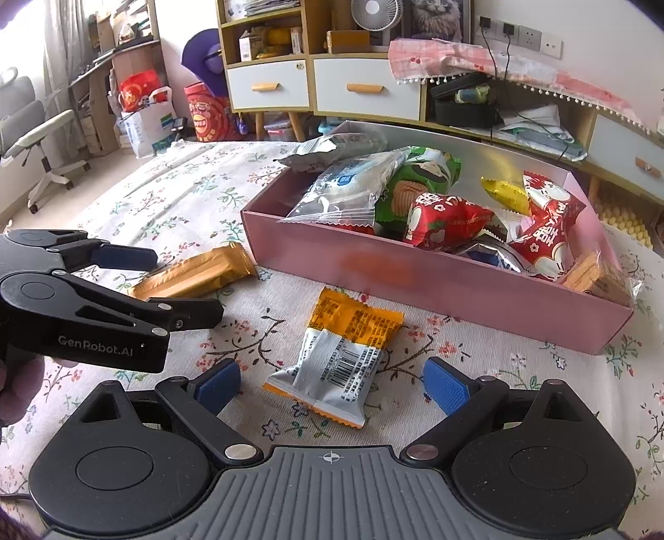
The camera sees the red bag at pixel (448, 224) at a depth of 150 mm.
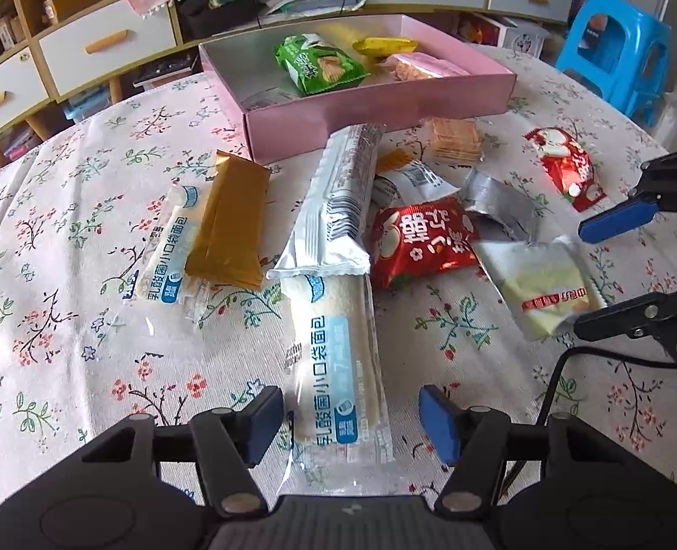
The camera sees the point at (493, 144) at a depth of 278 mm.
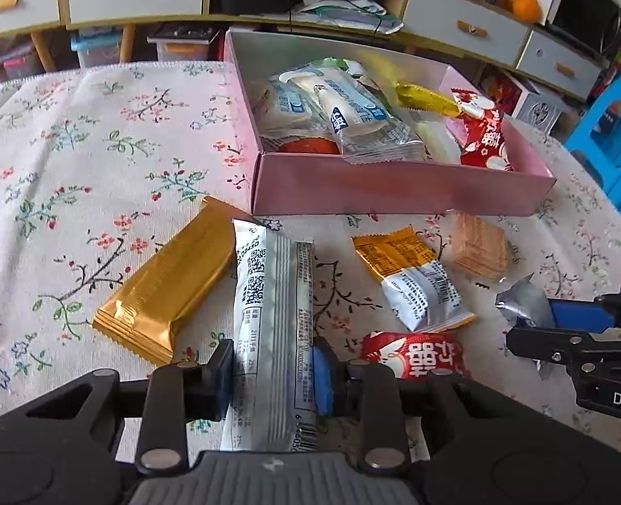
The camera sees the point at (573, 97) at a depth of 1183 mm.
